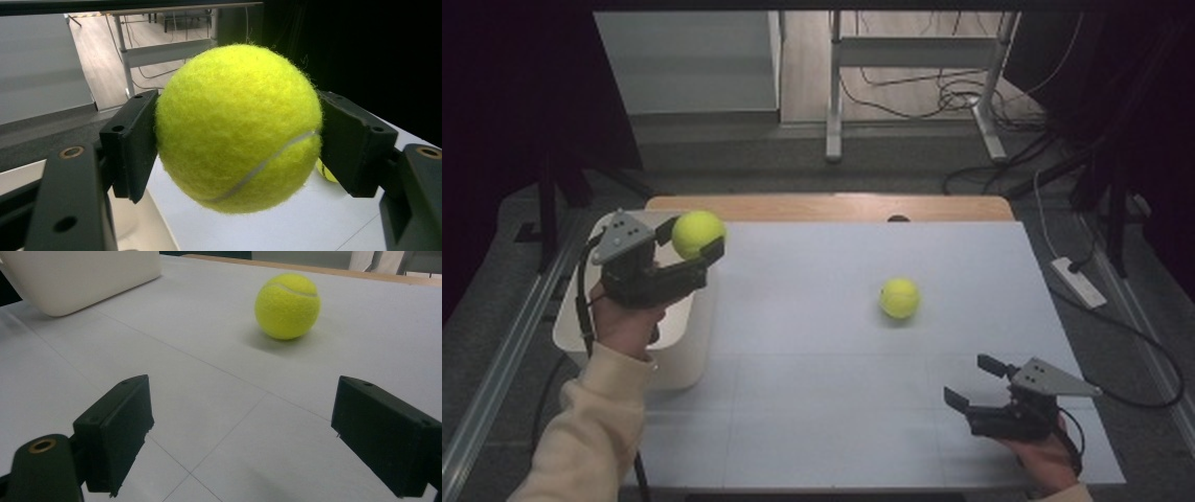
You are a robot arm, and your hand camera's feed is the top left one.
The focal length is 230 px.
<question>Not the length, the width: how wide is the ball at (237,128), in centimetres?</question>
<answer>6.8</answer>
